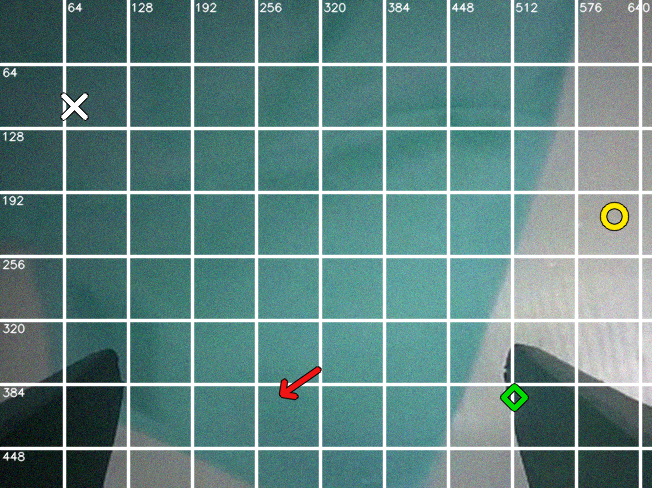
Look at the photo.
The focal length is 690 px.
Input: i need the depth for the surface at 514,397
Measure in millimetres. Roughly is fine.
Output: 149 millimetres
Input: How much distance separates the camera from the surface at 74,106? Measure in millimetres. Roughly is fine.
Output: 266 millimetres
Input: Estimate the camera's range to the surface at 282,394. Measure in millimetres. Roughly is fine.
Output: 221 millimetres
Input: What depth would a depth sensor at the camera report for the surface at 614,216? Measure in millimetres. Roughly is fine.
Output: 209 millimetres
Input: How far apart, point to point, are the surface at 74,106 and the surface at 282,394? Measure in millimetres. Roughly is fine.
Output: 139 millimetres
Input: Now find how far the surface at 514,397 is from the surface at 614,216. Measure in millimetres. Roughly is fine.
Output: 86 millimetres
